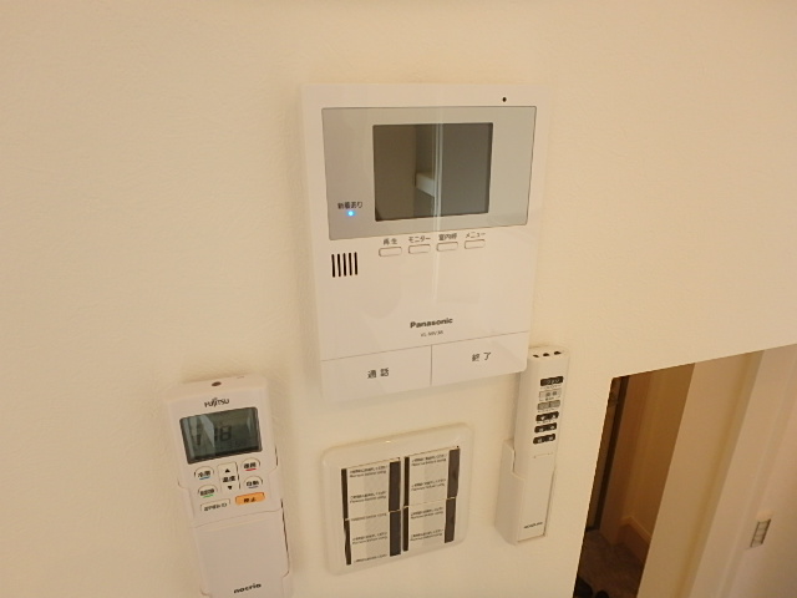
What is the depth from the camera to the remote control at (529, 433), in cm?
38.3
